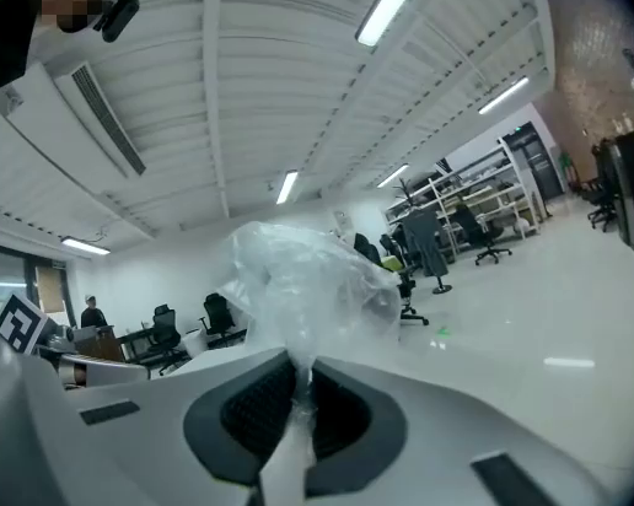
**Question:** How far is point (x=220, y=136) from me, looking through this camera in feet? Return JSON.
**Answer:** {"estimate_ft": 6.2}

**Question:** How far is point (x=380, y=140) from me, looking through this camera in feet? Return JSON.
**Answer:** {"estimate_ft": 10.8}

**Question:** How far is point (x=151, y=279) from me, looking through this camera in feet? Return JSON.
**Answer:** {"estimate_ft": 10.1}

**Question:** How far is point (x=469, y=237) from me, looking through this camera in feet? Return JSON.
**Answer:** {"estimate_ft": 8.8}

**Question:** How far is point (x=187, y=355) from me, looking through this camera in feet? Return JSON.
**Answer:** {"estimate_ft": 9.3}

